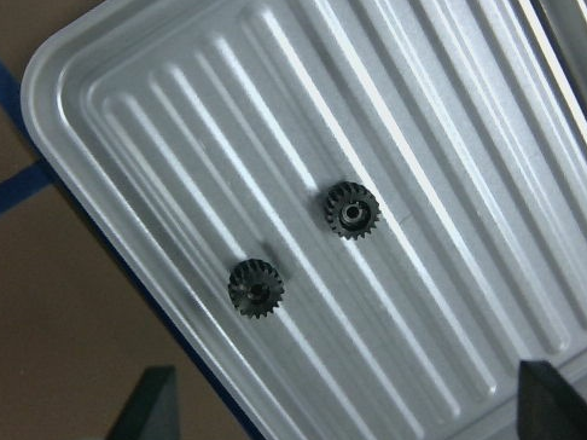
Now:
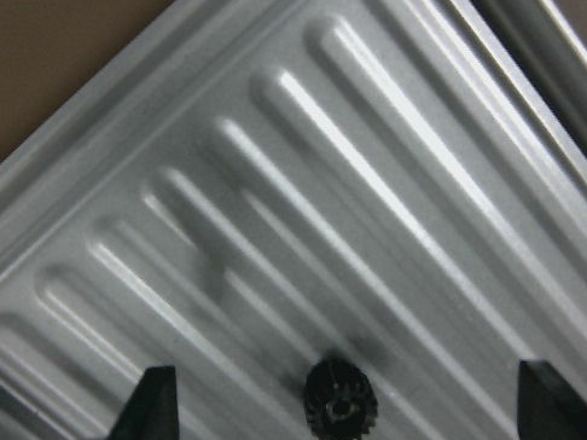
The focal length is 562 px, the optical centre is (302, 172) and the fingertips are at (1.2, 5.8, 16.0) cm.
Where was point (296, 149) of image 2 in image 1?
[354, 10]
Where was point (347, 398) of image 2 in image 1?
[358, 204]
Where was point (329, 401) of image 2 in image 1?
[345, 204]
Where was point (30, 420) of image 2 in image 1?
[122, 181]
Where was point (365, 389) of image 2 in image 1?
[372, 199]
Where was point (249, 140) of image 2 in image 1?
out of view
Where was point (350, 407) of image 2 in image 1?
[359, 213]
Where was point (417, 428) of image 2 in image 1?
[402, 248]
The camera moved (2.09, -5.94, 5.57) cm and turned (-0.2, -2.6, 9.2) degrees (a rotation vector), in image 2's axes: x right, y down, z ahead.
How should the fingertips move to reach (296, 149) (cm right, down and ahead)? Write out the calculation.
In image 1: (354, 10)
Lens distortion: small
With the camera's turn undone = (354, 10) rotated by (0.2, 2.6, -9.2) degrees = (353, -1)
Parallax in y = -1 − 149 = -150 px
Pixels from centre = -1 − 172 = -173 px
Depth = (focal length × move down − pixels from centre × move ahead) ÷ parallax = (562 × (-5.94) − (-173) × 5.57) ÷ (-150) = (-3338.28 − (-963.61)) ÷ (-150) = -2374.67 ÷ (-150) = 15.8 cm
Right of the camera = (x − centre x) × depth ÷ focal length = (296 − 302) × 15.8 ÷ 562 = -0.2 cm
Down from the camera = (y − centre y) × depth ÷ focal length = (149 − 172) × 15.8 ÷ 562 = -0.6 cm
From the fingertips = (right, down, depth) − fingertips = (-0.2, -0.6, 15.8) − (1.2, 5.8, 16.0) = (-1.4, -6.4, -0.2) cm
Between the fingers? no
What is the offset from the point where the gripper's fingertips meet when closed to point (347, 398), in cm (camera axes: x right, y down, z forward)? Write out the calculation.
In image 1: (358, 204)
Lens distortion: small
With the camera's turn undone = (358, 204) rotated by (0.2, 2.6, -9.2) degrees = (388, 191)
Parallax in y = 191 − 398 = -207 px
Pixels from centre = 191 − 172 = 19 px
Depth = (focal length × move down − pixels from centre × move ahead) ÷ parallax = (562 × (-5.94) − 19 × 5.57) ÷ (-207) = (-3338.28 − 105.83) ÷ (-207) = -3444.11 ÷ (-207) = 16.6 cm
Right of the camera = (x − centre x) × depth ÷ focal length = (347 − 302) × 16.6 ÷ 562 = 1.3 cm
Down from the camera = (y − centre y) × depth ÷ focal length = (398 − 172) × 16.6 ÷ 562 = 6.7 cm
From the fingertips = (right, down, depth) − fingertips = (1.3, 6.7, 16.6) − (1.2, 5.8, 16.0) = (0.1, 0.9, 0.6) cm
Between the fingers? maybe
